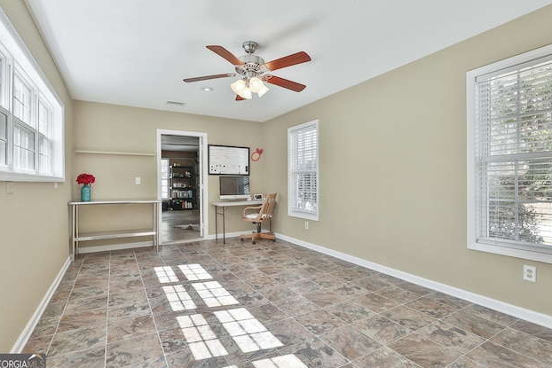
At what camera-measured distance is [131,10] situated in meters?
2.25

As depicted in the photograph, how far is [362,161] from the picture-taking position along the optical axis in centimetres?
385

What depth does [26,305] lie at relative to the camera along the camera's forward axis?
205cm

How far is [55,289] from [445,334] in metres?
3.63

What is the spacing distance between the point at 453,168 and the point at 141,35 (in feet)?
10.7

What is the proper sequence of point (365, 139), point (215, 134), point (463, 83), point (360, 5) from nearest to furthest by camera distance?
1. point (360, 5)
2. point (463, 83)
3. point (365, 139)
4. point (215, 134)

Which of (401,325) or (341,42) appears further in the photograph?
(341,42)

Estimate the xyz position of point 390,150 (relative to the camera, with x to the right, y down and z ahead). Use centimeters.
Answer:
(139, -41, 345)

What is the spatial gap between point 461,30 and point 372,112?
4.21 ft

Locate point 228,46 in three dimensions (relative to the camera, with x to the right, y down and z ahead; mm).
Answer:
(-477, -1380, 2844)

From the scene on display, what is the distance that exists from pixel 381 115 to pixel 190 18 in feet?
7.94

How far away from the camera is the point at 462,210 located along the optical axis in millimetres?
2749

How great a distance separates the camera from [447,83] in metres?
2.87

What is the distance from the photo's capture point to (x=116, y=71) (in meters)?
3.42

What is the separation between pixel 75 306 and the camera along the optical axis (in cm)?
258

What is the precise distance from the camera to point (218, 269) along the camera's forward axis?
146 inches

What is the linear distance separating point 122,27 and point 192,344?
267cm

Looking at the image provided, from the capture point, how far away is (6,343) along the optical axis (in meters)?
1.69

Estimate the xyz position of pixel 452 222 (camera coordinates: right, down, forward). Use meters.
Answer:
(1.74, 0.38, 2.83)

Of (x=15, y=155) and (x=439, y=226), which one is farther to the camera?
(x=439, y=226)

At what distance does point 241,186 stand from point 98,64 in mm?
3278

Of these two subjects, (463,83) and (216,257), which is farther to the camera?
(216,257)

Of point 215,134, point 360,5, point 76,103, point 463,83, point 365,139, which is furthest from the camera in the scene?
point 215,134
